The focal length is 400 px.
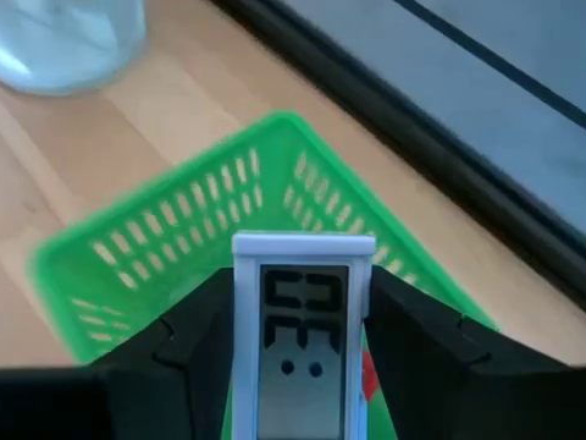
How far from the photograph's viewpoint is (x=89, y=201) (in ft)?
0.636

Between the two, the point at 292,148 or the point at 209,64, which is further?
the point at 209,64

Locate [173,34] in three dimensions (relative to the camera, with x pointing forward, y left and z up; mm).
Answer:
(246, 76, 118)

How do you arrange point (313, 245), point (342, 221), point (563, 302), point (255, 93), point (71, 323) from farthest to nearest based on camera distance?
point (255, 93)
point (563, 302)
point (342, 221)
point (71, 323)
point (313, 245)

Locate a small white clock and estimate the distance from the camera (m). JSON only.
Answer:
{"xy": [303, 359], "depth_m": 0.091}

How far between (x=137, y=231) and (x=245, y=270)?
0.258 feet

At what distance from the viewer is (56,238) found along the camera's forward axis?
0.126 meters

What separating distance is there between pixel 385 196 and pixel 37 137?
19.1cm

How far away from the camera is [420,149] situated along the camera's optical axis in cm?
21.7

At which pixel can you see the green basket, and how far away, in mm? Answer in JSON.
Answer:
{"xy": [158, 264], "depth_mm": 168}

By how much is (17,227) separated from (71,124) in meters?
0.064

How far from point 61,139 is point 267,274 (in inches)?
6.94

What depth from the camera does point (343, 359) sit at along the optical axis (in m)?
0.092

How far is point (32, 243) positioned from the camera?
0.182 meters

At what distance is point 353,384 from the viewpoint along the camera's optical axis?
92mm

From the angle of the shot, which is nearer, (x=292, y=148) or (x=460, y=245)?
(x=292, y=148)

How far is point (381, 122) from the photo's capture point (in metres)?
0.224

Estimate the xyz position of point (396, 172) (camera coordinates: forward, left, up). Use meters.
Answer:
(0.222, -0.056, 0.026)

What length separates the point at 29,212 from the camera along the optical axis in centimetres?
18.8
